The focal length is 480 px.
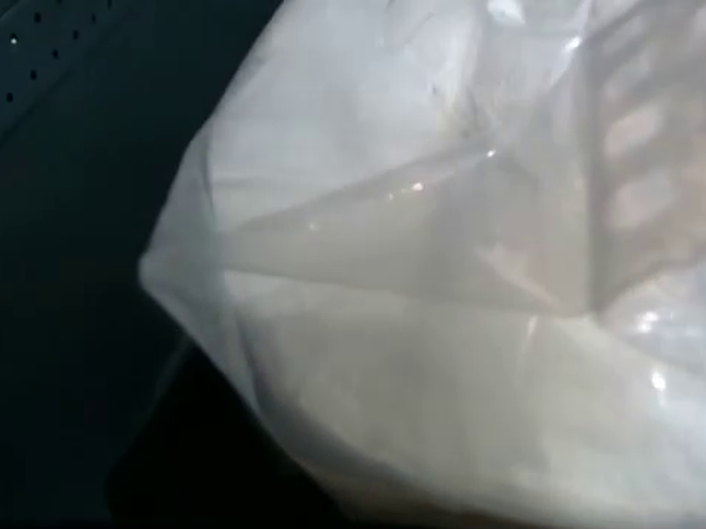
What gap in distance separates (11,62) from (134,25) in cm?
10.4

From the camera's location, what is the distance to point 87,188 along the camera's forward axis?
30.7 centimetres

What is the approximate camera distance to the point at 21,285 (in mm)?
268

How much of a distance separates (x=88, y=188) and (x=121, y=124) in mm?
61

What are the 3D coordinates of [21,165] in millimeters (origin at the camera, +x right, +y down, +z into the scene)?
(-206, -62, 309)

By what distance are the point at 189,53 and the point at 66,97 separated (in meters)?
0.096

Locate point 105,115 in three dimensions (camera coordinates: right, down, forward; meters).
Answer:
(-0.172, -0.104, 0.343)

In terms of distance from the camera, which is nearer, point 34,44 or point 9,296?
point 9,296

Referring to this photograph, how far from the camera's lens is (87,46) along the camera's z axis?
14.85 inches

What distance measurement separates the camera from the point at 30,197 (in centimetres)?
29.9

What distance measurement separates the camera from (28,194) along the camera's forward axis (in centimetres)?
30.0

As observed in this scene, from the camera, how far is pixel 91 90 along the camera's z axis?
1.159 feet

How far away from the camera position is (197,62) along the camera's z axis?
38.2 centimetres

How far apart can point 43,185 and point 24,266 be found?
0.195ft

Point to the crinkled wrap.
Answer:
(509, 294)

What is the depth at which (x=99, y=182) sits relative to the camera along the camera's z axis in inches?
12.14
